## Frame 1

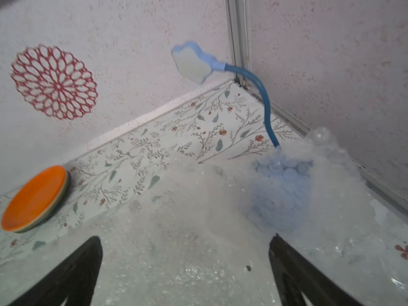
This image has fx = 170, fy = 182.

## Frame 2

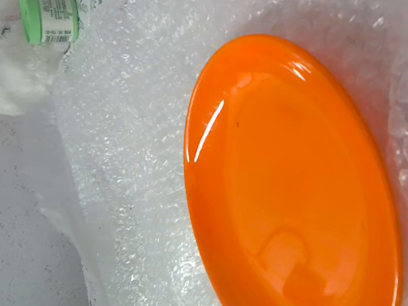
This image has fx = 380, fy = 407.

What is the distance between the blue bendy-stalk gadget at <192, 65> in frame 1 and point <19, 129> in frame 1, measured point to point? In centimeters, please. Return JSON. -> {"estimate_cm": 51.7}
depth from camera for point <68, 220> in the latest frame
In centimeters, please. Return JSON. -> {"estimate_cm": 84.0}
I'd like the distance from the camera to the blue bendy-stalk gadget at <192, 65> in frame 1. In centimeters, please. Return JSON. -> {"estimate_cm": 19.1}
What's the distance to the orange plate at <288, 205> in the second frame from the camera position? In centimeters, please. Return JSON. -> {"estimate_cm": 18.3}
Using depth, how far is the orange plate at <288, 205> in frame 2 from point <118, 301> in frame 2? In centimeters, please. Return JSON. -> {"estimate_cm": 44.3}
